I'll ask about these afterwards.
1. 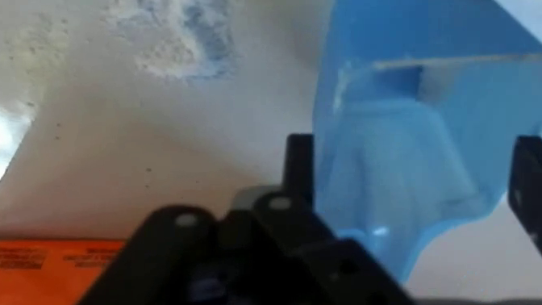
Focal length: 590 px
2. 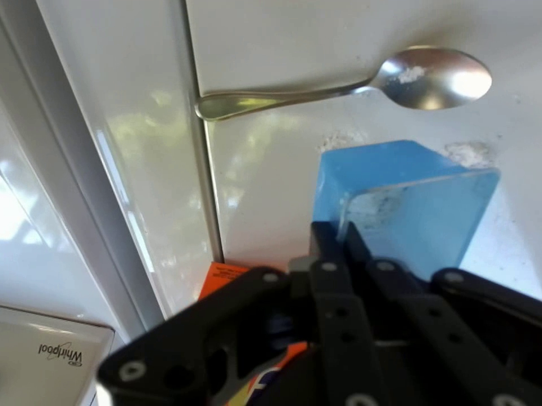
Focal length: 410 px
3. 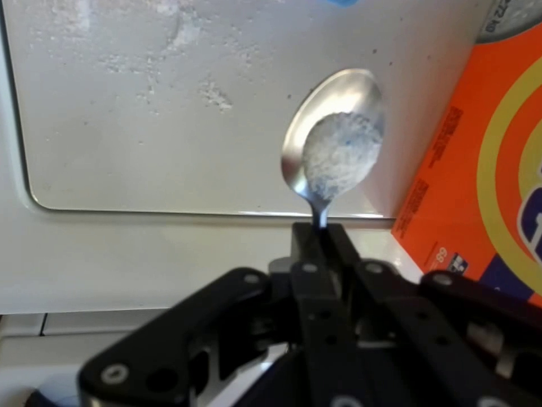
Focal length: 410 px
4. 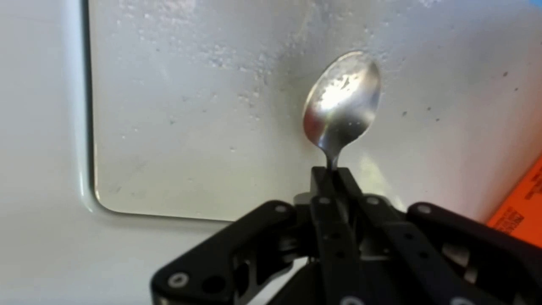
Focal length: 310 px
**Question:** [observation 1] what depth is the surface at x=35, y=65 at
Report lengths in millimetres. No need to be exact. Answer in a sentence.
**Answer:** The distance between the lens and the surface at x=35, y=65 is 223mm.

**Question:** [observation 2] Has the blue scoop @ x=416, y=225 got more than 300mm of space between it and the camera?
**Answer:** nope

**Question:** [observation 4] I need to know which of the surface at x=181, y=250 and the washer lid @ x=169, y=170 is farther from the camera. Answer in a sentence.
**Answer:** From the camera's viewpoint, the farther of the surface at x=181, y=250 and the washer lid @ x=169, y=170 is the surface at x=181, y=250.

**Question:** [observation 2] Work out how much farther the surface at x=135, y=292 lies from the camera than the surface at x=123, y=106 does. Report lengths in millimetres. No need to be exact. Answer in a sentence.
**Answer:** The extra depth of the surface at x=135, y=292 over the surface at x=123, y=106 is 267mm.

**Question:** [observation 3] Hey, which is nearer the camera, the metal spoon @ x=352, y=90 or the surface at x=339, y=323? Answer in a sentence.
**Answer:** Between the metal spoon @ x=352, y=90 and the surface at x=339, y=323, the lens is nearest to the surface at x=339, y=323.

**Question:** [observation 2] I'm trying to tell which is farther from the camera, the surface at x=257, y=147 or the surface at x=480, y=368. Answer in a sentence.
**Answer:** Between the surface at x=257, y=147 and the surface at x=480, y=368, the one lying at greater depth is the surface at x=257, y=147.

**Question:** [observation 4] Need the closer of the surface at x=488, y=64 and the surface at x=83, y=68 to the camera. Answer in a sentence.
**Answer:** Comparing how far the surface at x=488, y=64 and the surface at x=83, y=68 are from the camera, the nearer is the surface at x=83, y=68.

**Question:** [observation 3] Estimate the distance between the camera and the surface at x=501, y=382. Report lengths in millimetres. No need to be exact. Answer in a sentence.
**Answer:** Relative to the camera, the surface at x=501, y=382 sits at a depth of 78mm.

